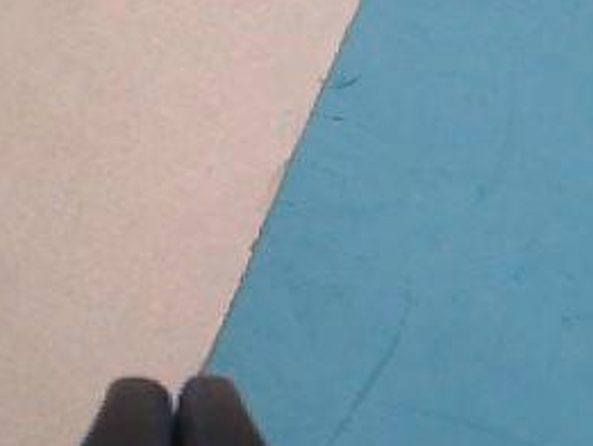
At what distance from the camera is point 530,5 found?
1.051 ft

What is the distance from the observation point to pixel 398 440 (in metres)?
0.282

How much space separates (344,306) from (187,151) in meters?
0.056

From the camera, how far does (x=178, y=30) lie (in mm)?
295

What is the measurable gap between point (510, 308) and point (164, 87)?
105 millimetres

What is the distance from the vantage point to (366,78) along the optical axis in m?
0.304

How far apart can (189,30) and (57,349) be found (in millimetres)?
91

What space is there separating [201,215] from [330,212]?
0.034 meters

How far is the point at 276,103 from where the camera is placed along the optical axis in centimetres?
29.6

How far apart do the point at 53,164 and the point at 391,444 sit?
10.8 cm

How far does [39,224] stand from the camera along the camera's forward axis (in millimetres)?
274

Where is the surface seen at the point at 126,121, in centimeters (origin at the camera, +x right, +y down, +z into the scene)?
(-4.4, -2.6, 28.6)

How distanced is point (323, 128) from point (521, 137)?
2.11 inches

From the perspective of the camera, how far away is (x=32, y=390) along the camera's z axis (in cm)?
26.5

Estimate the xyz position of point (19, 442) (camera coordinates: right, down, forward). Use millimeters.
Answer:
(-65, 52, 261)

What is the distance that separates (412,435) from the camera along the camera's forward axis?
0.928ft

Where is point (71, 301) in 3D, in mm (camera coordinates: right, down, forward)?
(-55, 19, 272)

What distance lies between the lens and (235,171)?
0.948ft
